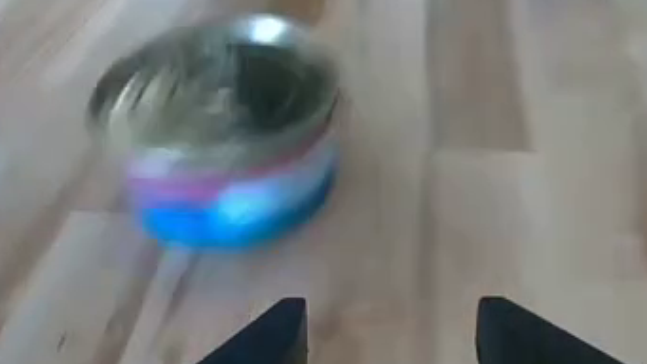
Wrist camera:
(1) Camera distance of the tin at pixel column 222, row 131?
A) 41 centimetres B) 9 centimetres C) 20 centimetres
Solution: C) 20 centimetres
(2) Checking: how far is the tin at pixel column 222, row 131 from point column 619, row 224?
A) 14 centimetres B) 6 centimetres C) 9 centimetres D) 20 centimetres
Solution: A) 14 centimetres
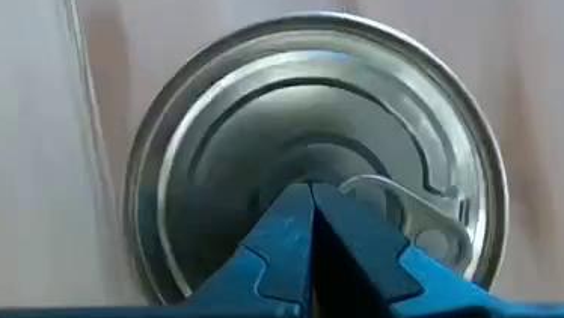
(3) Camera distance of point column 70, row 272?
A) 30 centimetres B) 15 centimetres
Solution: B) 15 centimetres
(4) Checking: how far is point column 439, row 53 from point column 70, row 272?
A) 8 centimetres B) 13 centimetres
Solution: B) 13 centimetres
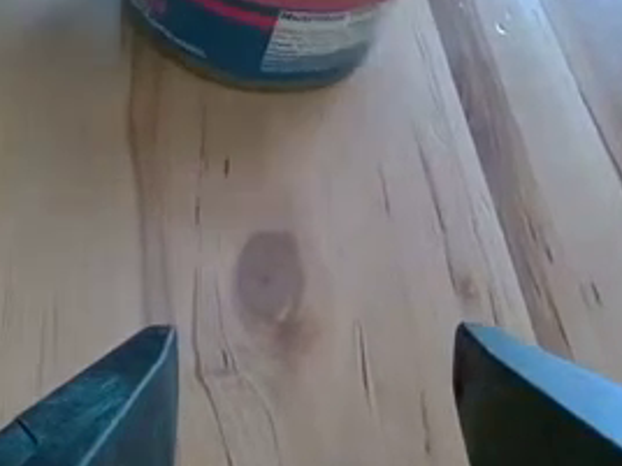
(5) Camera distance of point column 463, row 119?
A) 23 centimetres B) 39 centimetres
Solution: A) 23 centimetres
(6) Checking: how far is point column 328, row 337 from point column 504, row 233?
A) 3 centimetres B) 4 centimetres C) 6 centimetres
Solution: C) 6 centimetres
